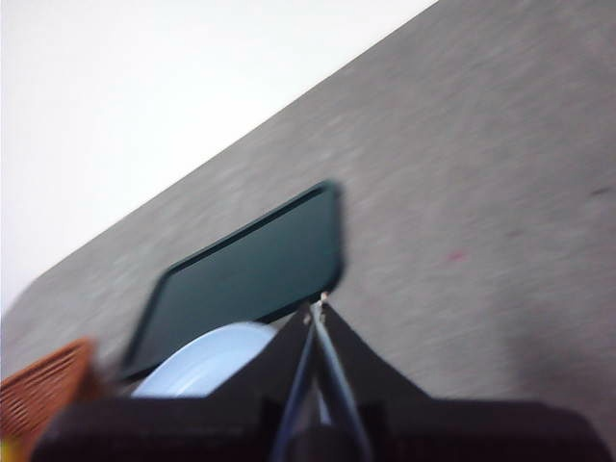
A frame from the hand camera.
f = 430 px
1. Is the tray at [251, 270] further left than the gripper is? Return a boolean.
True
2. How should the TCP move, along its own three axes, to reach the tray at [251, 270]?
Left by 63 mm, down by 120 mm, forward by 278 mm
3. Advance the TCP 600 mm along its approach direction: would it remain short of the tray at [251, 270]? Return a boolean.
False
